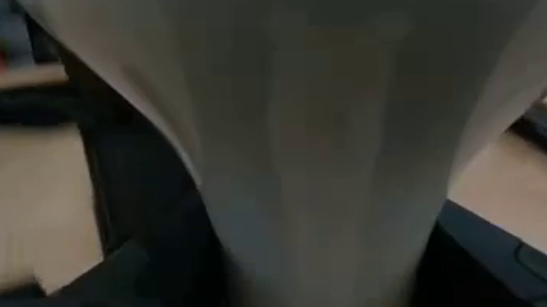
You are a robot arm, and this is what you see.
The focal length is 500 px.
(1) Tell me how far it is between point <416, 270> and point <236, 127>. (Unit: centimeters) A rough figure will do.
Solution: 4 centimeters
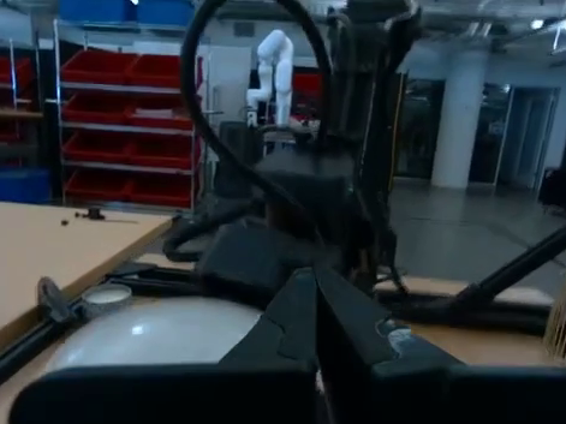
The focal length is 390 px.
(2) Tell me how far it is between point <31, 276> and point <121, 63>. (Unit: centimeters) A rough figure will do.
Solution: 281 centimeters
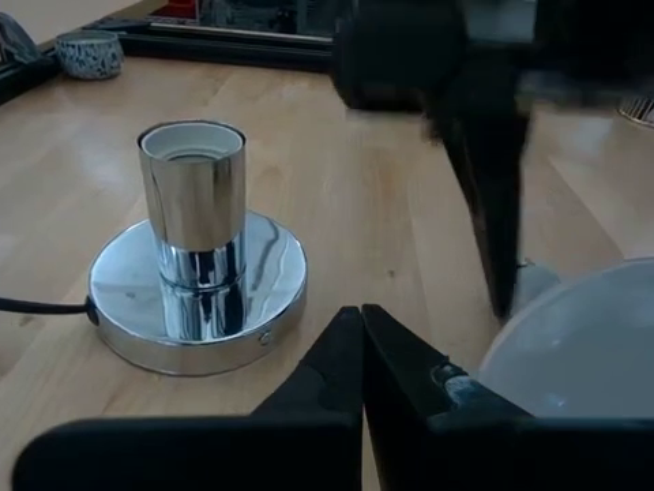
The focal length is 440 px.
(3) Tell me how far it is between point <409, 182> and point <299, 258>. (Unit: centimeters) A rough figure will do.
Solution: 14 centimeters
